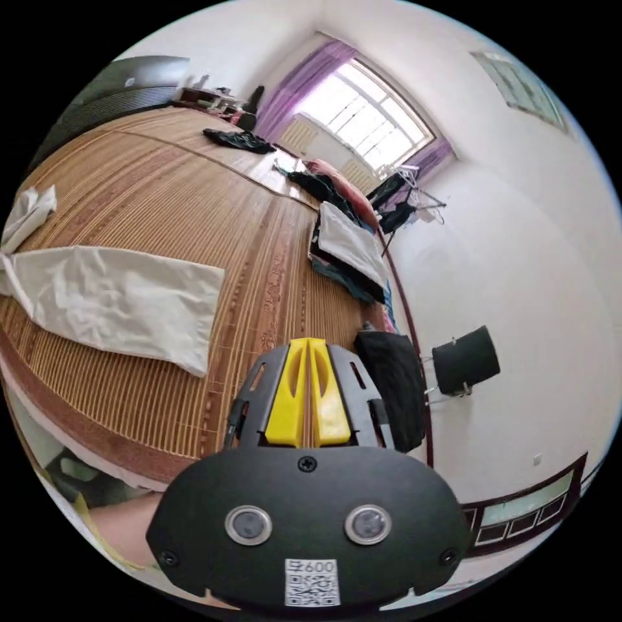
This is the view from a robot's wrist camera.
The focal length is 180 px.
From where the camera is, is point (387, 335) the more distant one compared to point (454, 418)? Nope.
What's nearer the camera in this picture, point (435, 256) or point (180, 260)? Point (180, 260).
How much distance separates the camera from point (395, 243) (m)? 4.2 m.
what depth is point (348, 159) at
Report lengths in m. 3.5 m.
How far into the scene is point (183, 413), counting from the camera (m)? 0.3 m.
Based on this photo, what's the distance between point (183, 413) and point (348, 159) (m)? 5.4 m.
